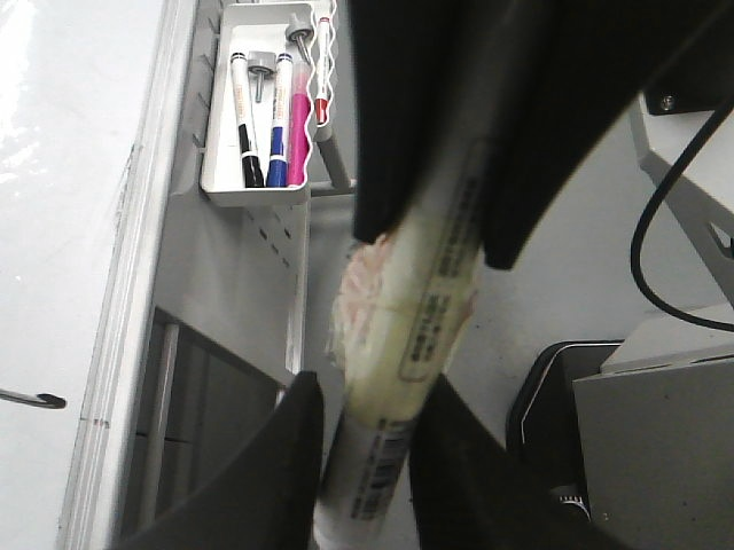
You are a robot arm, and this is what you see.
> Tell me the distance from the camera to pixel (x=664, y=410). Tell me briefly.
Approximately 23.7 inches.
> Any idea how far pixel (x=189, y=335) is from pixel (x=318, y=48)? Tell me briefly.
Straight line: 11.3 inches.
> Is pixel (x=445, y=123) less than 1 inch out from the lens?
No.
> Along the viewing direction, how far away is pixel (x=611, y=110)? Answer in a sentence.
It's 2.8 inches away.
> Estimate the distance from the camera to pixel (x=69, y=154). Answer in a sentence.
Its depth is about 10.3 inches.
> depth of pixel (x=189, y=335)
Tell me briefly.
Approximately 15.6 inches.
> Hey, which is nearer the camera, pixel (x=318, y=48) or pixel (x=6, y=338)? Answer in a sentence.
That's pixel (x=6, y=338).
